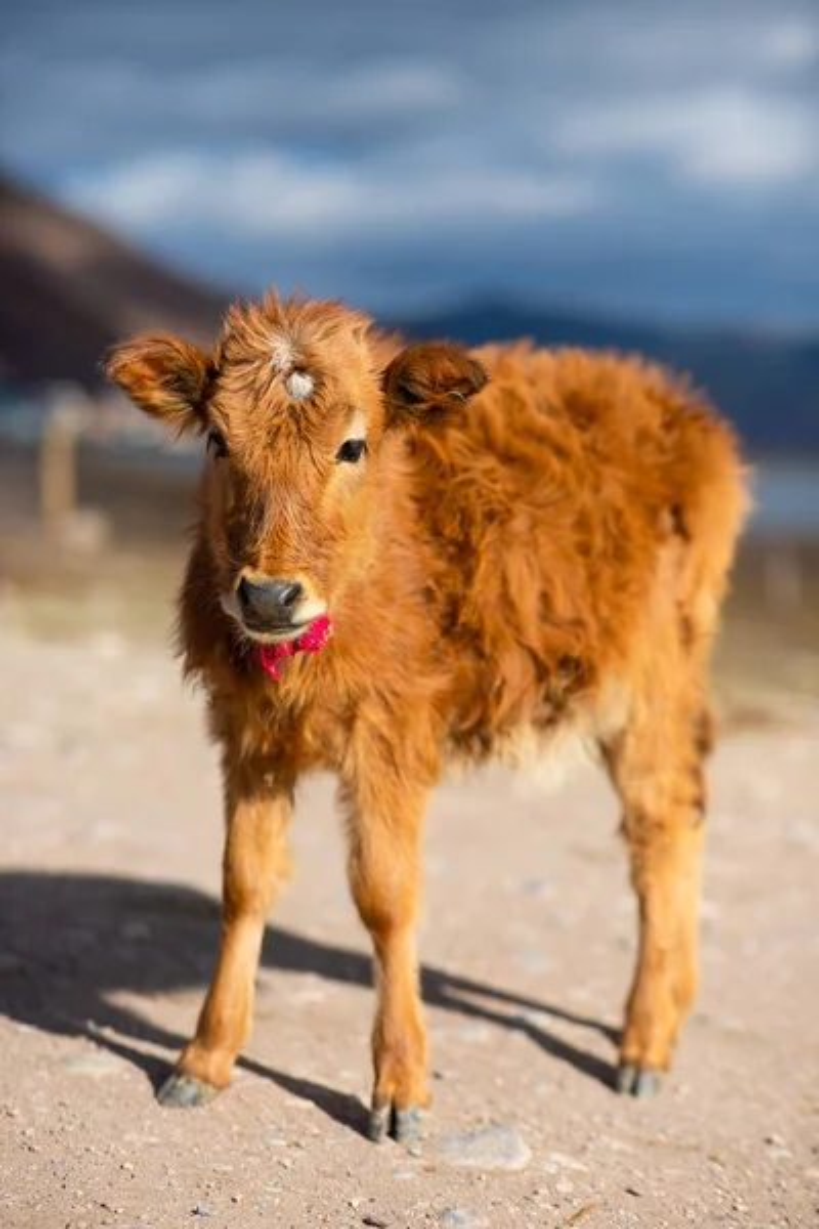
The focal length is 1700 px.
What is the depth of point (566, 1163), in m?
5.594
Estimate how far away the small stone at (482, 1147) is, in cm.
560.2
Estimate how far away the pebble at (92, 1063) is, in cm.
599.0
